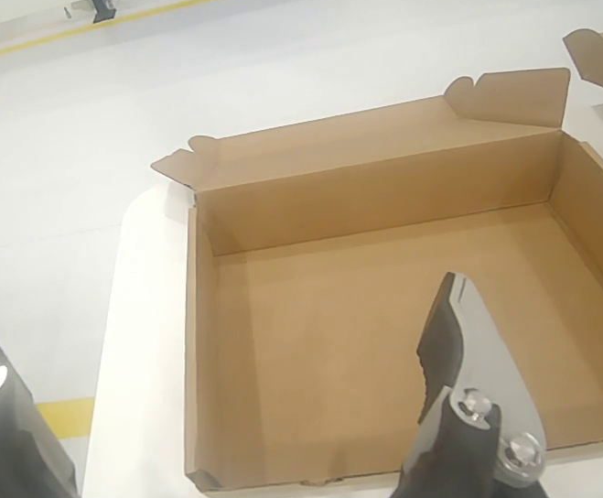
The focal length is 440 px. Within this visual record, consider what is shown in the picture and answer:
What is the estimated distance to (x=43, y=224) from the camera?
1558 millimetres

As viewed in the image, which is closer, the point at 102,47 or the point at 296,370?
the point at 296,370

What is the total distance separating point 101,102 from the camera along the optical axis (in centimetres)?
205.9

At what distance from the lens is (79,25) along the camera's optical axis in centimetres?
271.6

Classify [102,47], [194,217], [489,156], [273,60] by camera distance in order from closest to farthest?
1. [194,217]
2. [489,156]
3. [273,60]
4. [102,47]

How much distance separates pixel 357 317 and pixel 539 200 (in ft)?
0.658

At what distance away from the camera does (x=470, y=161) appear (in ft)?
1.301

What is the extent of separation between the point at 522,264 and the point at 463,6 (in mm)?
2248

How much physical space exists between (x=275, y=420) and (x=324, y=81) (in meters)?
1.827

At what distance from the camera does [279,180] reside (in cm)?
38.2

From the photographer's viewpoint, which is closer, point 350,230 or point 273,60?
point 350,230

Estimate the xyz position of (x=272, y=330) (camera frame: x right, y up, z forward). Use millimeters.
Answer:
(-24, -67, 360)

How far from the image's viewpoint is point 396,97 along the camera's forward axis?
1807 millimetres

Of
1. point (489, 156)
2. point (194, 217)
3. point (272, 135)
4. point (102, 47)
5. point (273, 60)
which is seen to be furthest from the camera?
point (102, 47)

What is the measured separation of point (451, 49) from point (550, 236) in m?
1.841

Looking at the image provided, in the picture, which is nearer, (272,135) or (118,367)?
(118,367)

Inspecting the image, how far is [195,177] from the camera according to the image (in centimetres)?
42.2

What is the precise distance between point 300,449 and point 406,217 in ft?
0.736

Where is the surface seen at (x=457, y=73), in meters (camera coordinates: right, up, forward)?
(0.622, 0.702, 1.867)

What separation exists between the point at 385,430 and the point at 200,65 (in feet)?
7.217

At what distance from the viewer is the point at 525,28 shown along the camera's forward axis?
79.54 inches

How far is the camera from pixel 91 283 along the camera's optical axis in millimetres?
1369

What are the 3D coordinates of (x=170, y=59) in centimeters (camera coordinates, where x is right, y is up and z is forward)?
(-68.3, 100.0, 223.4)
